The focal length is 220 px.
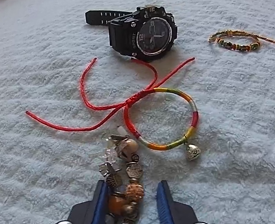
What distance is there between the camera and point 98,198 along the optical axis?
0.311 ft

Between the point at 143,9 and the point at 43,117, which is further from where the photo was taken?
the point at 143,9

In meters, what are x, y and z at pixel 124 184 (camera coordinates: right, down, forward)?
(-0.007, 0.040, 0.115)

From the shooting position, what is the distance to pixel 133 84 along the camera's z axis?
171 mm

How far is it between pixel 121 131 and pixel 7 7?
1.814ft

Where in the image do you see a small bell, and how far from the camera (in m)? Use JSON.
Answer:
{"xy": [193, 151], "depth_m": 0.124}

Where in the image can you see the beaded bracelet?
(124, 179)

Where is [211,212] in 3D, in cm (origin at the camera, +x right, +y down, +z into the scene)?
(4.0, 5.2, 9.9)

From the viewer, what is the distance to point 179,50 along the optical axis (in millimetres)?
205

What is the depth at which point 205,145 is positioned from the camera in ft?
0.419

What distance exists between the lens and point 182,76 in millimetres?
176

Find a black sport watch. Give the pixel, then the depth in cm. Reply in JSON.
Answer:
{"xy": [142, 33], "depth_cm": 18.6}

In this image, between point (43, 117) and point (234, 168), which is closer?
point (234, 168)

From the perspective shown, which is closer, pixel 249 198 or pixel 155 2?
pixel 249 198

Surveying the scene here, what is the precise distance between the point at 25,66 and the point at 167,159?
18.6 cm

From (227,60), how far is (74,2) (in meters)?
0.297

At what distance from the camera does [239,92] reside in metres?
0.158

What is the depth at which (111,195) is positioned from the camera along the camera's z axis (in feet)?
0.360

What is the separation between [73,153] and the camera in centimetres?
13.4

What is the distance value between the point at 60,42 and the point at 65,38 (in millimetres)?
12
